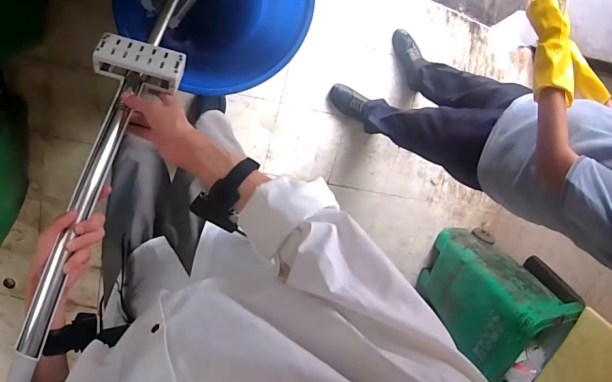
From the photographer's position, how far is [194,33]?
1263mm

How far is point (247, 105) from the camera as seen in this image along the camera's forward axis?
1.522 metres

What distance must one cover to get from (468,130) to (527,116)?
184 millimetres

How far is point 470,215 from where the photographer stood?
7.140 ft

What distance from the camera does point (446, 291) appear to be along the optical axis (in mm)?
1870

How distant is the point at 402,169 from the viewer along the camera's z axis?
72.72 inches

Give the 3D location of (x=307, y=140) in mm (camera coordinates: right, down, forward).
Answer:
(7, -211, 1692)

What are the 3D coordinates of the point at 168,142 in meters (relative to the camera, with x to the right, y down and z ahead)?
(-0.183, -0.064, 0.507)

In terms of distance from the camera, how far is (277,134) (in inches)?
62.79

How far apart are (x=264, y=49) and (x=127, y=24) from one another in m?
0.395

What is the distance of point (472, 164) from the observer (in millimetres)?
1061

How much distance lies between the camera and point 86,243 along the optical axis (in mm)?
455

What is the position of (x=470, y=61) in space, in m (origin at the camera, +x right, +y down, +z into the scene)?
(0.840, -0.578, 1.768)

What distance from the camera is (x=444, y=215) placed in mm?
2084
